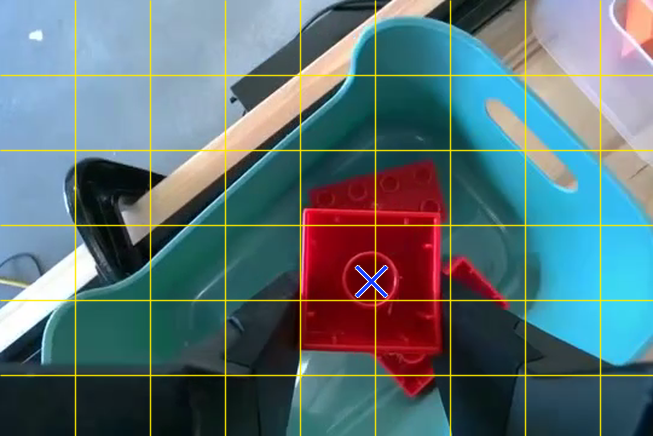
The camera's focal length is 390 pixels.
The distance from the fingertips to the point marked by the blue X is 20 mm.
